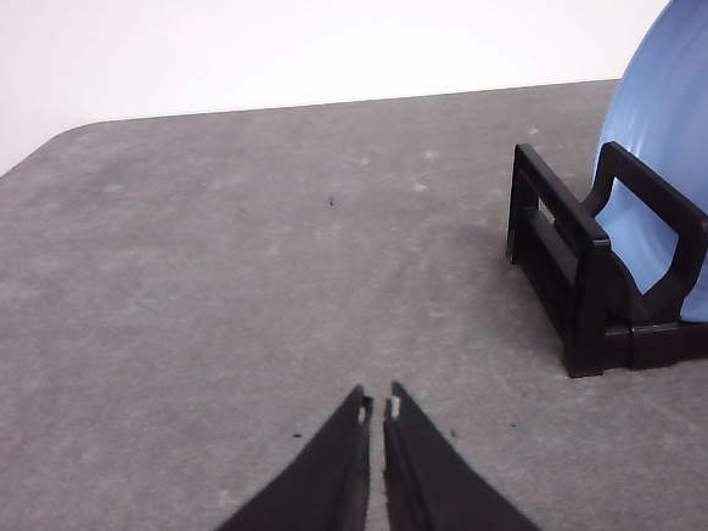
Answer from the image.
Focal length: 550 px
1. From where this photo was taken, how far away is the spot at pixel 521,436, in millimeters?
249 mm.
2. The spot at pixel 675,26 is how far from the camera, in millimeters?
324 mm.
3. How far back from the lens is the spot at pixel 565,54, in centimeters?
66.6 cm.
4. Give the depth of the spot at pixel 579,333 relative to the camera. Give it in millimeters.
264 mm.
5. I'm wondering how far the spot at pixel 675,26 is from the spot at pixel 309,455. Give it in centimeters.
35.2 cm.
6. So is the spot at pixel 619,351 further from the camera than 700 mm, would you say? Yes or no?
No.
